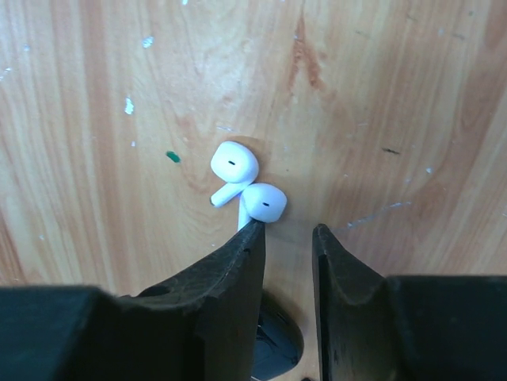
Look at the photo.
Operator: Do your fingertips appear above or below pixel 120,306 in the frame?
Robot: above
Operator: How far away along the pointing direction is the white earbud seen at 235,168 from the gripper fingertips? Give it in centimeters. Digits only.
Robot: 1.0
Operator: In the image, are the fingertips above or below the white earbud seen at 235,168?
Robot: below
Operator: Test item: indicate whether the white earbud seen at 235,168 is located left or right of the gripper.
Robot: left
